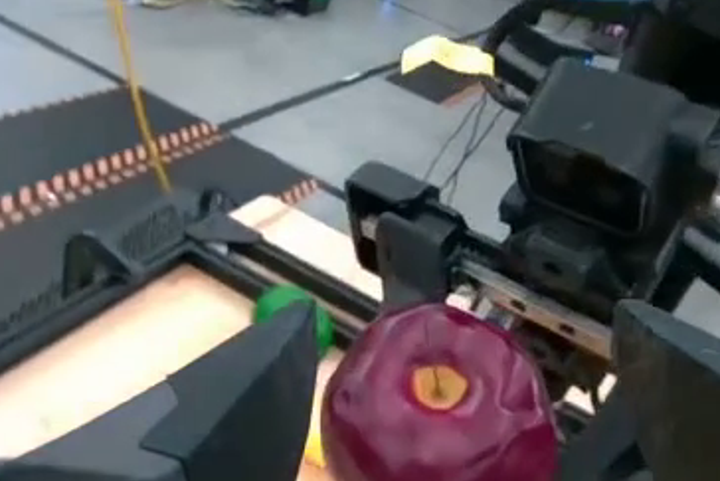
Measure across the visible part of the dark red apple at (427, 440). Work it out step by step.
True size ~ 6.0 cm
Edges: (331, 472), (549, 400)
Apparent size = sqrt((549 - 331)**2 + (472 - 400)**2) = 230 px
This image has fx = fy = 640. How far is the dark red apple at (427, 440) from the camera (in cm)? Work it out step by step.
Depth = focal length * true size / apparent size = 640 * 6.0 / 230 = 16.7 cm
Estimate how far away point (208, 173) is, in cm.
237.3
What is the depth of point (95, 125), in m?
2.409
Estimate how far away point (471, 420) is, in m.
0.160
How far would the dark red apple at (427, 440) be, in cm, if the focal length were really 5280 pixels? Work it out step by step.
Depth = focal length * true size / apparent size = 5280 * 6.0 / 230 = 137.7 cm
